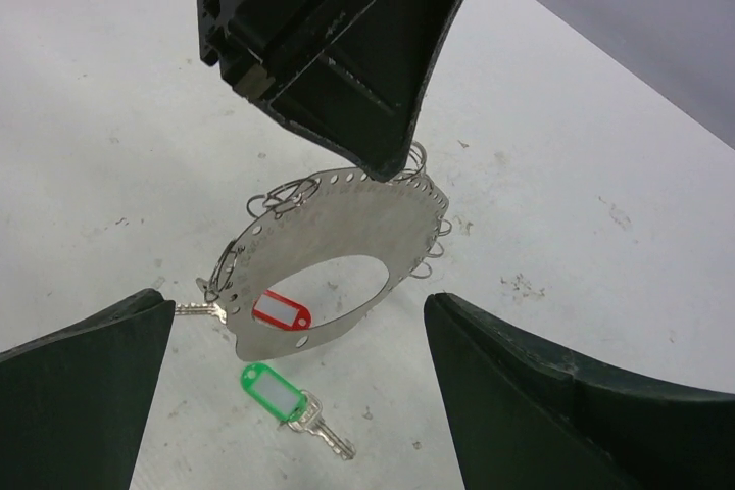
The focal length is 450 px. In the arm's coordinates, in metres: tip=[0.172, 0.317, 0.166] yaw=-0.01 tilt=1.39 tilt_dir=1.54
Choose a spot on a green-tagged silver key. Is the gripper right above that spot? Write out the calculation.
Green-tagged silver key: pixel (291, 403)
Spot straight below the gripper: (269, 395)
Offset right in the picture: about 0.014 m
Offset up in the picture: about -0.005 m
Picture right, in the arm's axes = (cos(yaw), sin(yaw)) = (cos(-0.01), sin(-0.01)) = (1.000, -0.010)
Picture up, in the arm's axes = (-sin(yaw), cos(yaw)) = (0.010, 1.000)
Move = offset right * picture right + offset up * picture up = 0.014 * (1.000, -0.010) + (-0.005) * (0.010, 1.000) = (0.014, -0.005) m
New position = tip + move = (0.172, 0.317) + (0.014, -0.005) = (0.186, 0.312) m
Distance to move = sqrt(0.014^2 + (-0.005)^2) = 0.015 m
Lined up (within 0.02 m)? 0.015 < 0.02, so yes
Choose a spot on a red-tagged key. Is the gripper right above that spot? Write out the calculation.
Red-tagged key: pixel (280, 311)
Spot straight below the gripper: (269, 395)
Offset right in the picture: about 0.005 m
Offset up in the picture: about 0.059 m
Picture right, in the arm's axes = (cos(yaw), sin(yaw)) = (cos(-0.01), sin(-0.01)) = (1.000, -0.010)
Picture up, in the arm's axes = (-sin(yaw), cos(yaw)) = (0.010, 1.000)
Move = offset right * picture right + offset up * picture up = 0.005 * (1.000, -0.010) + 0.059 * (0.010, 1.000) = (0.006, 0.059) m
New position = tip + move = (0.172, 0.317) + (0.006, 0.059) = (0.178, 0.376) m
Distance to move = sqrt(0.006^2 + 0.059^2) = 0.059 m
Lined up (within 0.02 m)? 0.059 >= 0.02, so no
